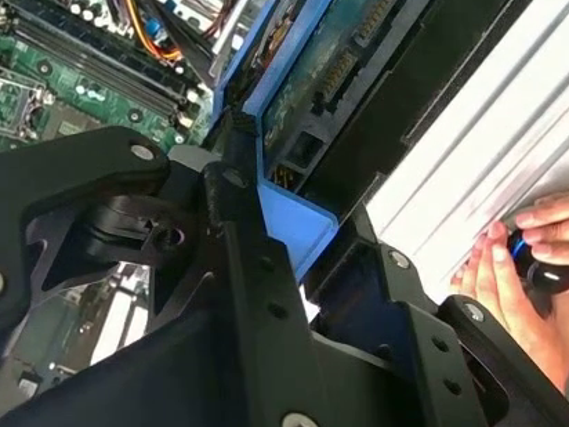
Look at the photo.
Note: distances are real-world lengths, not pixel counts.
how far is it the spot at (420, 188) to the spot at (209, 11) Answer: Roughly 0.243 m
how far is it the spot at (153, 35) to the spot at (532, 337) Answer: Roughly 0.398 m
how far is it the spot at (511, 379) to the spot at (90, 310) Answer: Roughly 0.404 m
